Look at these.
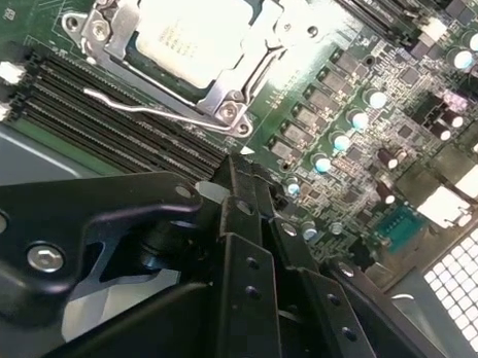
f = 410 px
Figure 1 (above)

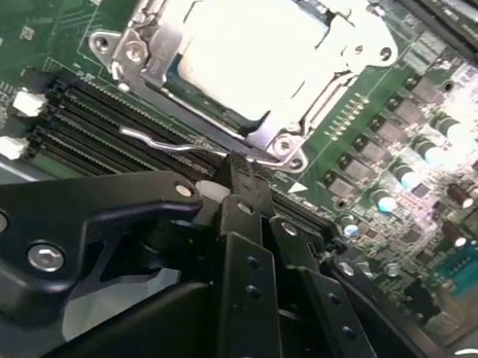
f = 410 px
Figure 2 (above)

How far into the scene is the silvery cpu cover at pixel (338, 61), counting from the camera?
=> About 16.2 cm.
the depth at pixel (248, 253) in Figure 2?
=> 9.4 cm or so.
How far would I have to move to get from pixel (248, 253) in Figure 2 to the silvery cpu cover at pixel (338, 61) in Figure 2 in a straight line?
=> Approximately 9.9 cm.
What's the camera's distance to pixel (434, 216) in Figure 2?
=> Looks like 20.5 cm.
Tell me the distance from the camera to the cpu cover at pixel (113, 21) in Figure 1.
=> That's 17.9 cm.
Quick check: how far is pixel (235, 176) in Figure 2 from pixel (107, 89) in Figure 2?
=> ~6.5 cm
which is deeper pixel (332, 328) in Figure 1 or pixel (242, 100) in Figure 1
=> Pixel (242, 100) in Figure 1 is more distant.
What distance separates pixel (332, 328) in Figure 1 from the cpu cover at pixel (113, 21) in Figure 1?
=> 15.8 cm
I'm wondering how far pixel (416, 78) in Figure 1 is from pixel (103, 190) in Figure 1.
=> 17.4 cm
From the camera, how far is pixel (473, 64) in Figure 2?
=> Roughly 16.8 cm from the viewpoint.
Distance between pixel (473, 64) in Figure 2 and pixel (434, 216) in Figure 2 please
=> About 7.3 cm, straight-line.
